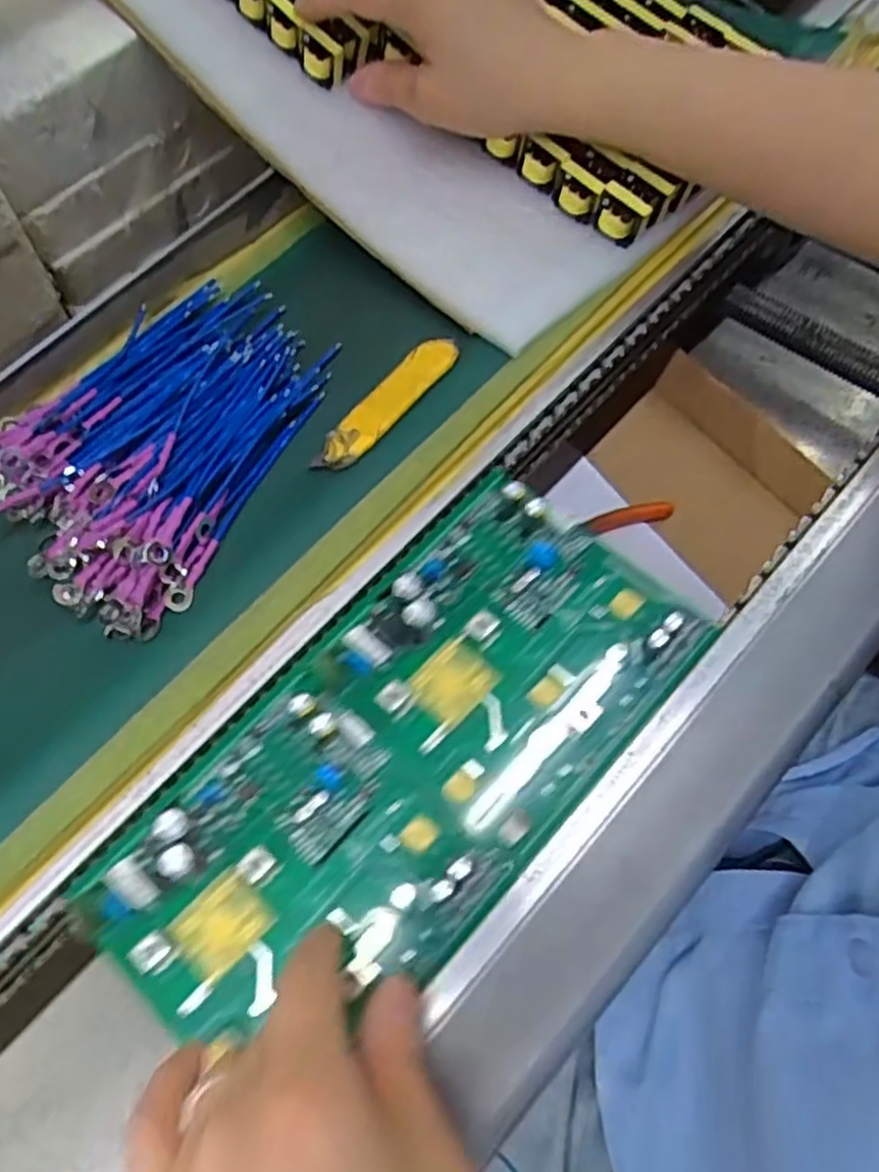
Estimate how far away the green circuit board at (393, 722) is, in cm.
31.1
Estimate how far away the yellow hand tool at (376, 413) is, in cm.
37.0
